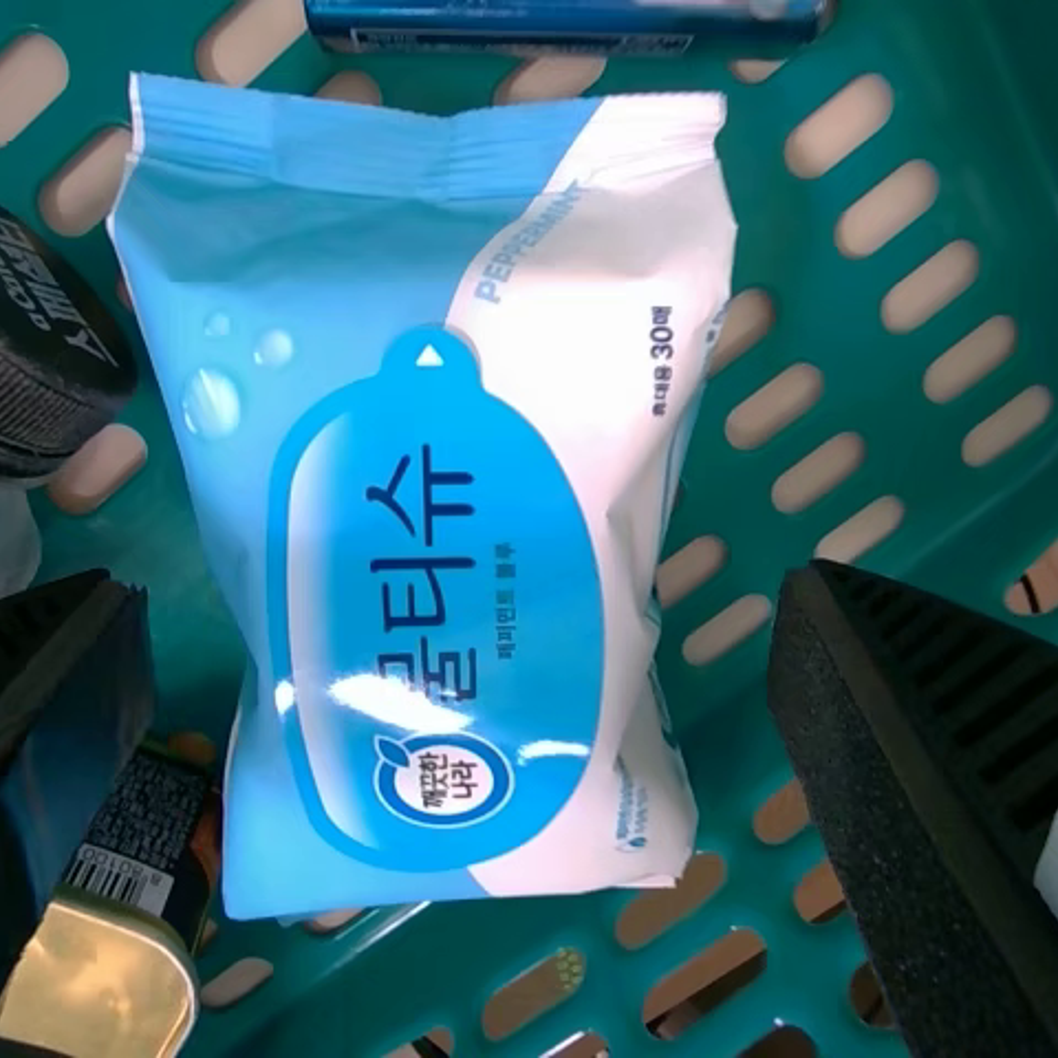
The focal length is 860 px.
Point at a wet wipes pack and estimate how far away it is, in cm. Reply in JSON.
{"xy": [428, 331], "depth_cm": 10.8}
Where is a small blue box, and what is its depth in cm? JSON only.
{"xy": [576, 38], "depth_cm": 13.1}
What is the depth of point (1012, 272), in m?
0.167
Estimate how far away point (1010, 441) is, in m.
0.180
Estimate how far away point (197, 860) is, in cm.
16.2
